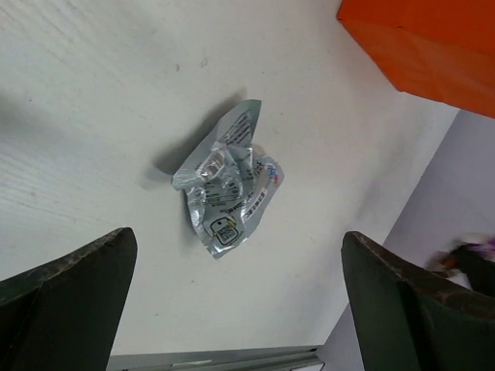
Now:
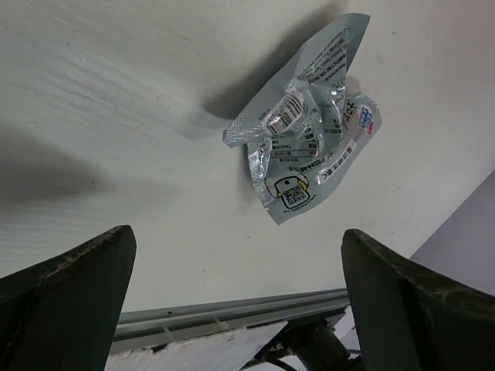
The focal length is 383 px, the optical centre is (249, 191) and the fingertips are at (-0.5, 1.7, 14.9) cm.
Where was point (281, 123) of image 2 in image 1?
[211, 172]
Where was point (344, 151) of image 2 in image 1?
[258, 195]
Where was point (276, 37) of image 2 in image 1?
[201, 115]
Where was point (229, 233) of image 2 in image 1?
[177, 276]
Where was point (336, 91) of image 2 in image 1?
[246, 150]
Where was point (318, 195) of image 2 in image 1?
[245, 231]
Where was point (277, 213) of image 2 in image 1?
[214, 249]
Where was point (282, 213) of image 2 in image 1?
[219, 249]
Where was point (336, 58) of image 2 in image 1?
[243, 128]
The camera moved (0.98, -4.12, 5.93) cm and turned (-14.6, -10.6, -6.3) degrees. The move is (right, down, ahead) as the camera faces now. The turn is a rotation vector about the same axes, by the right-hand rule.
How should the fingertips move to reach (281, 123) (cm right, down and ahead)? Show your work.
Same point in image 1: (211, 172)
Lens distortion: small
Corrected for the turn = (211, 172) rotated by (14.6, 10.6, 6.3) degrees = (290, 70)
Shift in y = 70 - 123 = -53 px
Pixels from centre = 70 - 191 = -121 px
Depth = (focal length × move down - pixels from centre × move ahead) / shift = (383 × (-4.12) - (-121) × 5.93) / (-53) = (-1577.96 - (-717.53)) / (-53) = -860.43 / (-53) = 16.2 cm
Right of the camera = (x - centre x) × depth / focal length = (281 - 249) × 16.2 / 383 = 1.4 cm
Down from the camera = (y - centre y) × depth / focal length = (123 - 191) × 16.2 / 383 = -2.9 cm
From the fingertips = (right, down, depth) - fingertips = (1.4, -2.9, 16.2) - (-0.5, 1.7, 14.9) = (1.9, -4.6, 1.3) cm
Between the fingers? no
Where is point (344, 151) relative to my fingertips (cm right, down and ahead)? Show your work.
Same point in image 1: (258, 195)
Lens distortion: small
Corrected for the turn = (258, 195) rotated by (14.6, 10.6, 6.3) degrees = (337, 99)
Shift in y = 99 - 151 = -52 px
Pixels from centre = 99 - 191 = -92 px
Depth = (focal length × move down - pixels from centre × move ahead) / shift = (383 × (-4.12) - (-92) × 5.93) / (-52) = (-1577.96 - (-545.56)) / (-52) = -1032.4 / (-52) = 19.9 cm
Right of the camera = (x - centre x) × depth / focal length = (344 - 249) × 19.9 / 383 = 4.9 cm
Down from the camera = (y - centre y) × depth / focal length = (151 - 191) × 19.9 / 383 = -2.1 cm
From the fingertips = (right, down, depth) - fingertips = (4.9, -2.1, 19.9) - (-0.5, 1.7, 14.9) = (5.4, -3.8, 5.0) cm
Between the fingers? no
